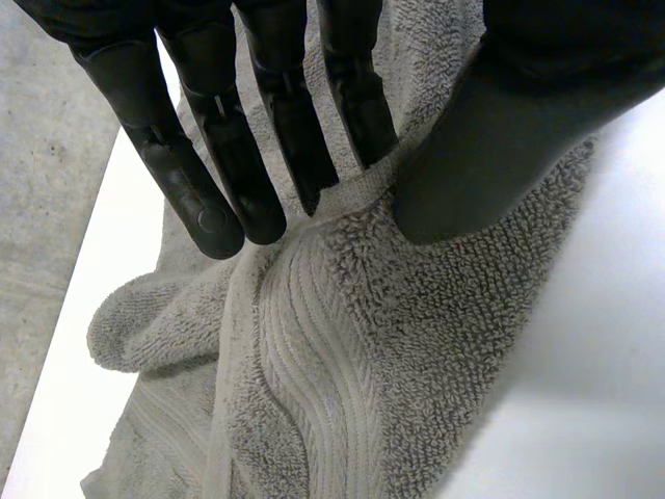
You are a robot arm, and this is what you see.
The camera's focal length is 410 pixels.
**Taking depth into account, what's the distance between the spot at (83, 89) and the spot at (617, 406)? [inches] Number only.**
31.9

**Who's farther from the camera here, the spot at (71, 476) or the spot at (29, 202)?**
spot at (29, 202)

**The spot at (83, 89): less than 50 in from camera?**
yes

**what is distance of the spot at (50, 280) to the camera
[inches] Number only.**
23.2

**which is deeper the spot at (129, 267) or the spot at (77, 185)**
spot at (77, 185)

